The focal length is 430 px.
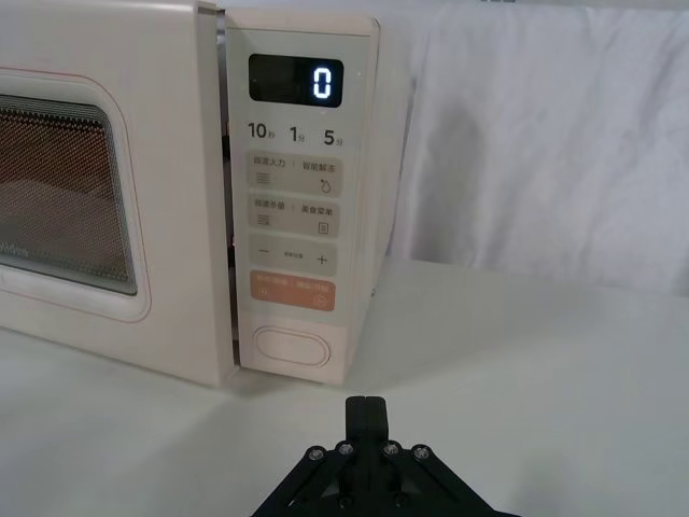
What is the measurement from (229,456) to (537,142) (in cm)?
49.9

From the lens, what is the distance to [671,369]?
0.382 m

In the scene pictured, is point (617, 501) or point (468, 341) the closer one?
point (617, 501)

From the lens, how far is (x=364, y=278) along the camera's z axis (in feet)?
1.044

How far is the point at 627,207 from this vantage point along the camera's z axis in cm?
54.7

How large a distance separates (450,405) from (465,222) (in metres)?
0.333

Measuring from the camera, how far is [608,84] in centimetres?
49.5

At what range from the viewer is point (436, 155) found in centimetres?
56.8

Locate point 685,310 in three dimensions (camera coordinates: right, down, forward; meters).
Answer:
(0.390, 0.057, 0.480)

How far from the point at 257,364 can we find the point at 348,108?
0.198 meters

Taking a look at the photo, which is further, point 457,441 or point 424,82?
point 424,82

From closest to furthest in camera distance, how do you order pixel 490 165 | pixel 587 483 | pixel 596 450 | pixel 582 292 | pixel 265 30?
pixel 265 30, pixel 587 483, pixel 596 450, pixel 582 292, pixel 490 165

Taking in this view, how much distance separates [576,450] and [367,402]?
220 millimetres

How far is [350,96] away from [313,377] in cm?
19.8

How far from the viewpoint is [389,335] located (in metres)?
0.400

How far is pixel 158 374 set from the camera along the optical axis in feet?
1.083

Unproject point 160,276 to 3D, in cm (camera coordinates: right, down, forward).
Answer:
(-11.9, 1.0, 27.7)

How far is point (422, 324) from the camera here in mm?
421

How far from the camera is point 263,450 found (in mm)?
276

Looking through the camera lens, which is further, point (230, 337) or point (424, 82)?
point (424, 82)

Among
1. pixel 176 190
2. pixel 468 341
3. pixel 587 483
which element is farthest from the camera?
pixel 468 341

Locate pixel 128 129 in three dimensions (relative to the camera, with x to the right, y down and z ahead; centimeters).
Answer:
(-12.0, -7.3, 23.4)
